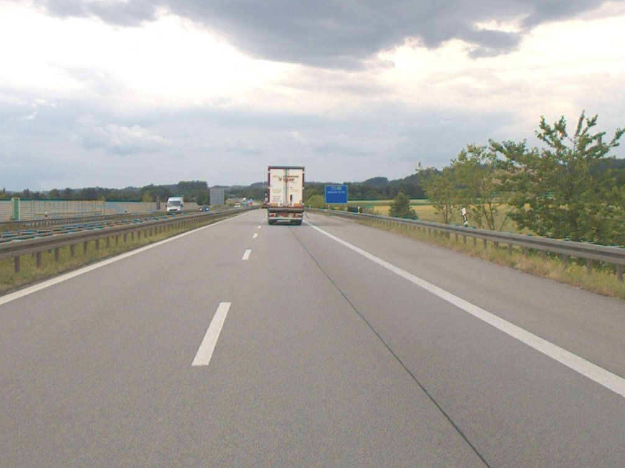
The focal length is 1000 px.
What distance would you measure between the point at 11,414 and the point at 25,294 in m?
9.50

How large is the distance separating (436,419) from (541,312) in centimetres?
761

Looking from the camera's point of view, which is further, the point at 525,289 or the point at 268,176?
the point at 268,176

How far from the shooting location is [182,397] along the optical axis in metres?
7.86

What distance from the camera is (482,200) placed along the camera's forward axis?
180 ft

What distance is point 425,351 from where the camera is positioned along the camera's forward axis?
10462 millimetres

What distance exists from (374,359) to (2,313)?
6166 millimetres

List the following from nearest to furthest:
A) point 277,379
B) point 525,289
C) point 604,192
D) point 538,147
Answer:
1. point 277,379
2. point 525,289
3. point 604,192
4. point 538,147

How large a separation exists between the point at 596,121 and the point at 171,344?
97.0 ft

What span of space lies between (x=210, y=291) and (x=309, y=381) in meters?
8.71

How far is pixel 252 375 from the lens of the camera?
895 centimetres

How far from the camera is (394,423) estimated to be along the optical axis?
7.03m

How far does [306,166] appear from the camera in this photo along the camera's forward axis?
229 ft

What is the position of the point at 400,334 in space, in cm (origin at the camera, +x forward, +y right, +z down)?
(1185, 103, 113)

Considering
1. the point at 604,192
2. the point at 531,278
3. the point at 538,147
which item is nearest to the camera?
the point at 531,278

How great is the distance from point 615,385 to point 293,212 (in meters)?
61.4

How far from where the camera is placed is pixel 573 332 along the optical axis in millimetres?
12250

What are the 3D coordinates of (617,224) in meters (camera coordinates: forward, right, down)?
(37.60, 11.37, -0.35)

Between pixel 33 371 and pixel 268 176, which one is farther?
pixel 268 176

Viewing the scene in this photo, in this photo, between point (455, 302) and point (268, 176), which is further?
point (268, 176)

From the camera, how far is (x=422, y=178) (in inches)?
2927

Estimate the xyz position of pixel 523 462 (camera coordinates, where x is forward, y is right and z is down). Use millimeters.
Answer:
(6058, 1259, 1298)

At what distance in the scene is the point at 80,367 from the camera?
921 centimetres
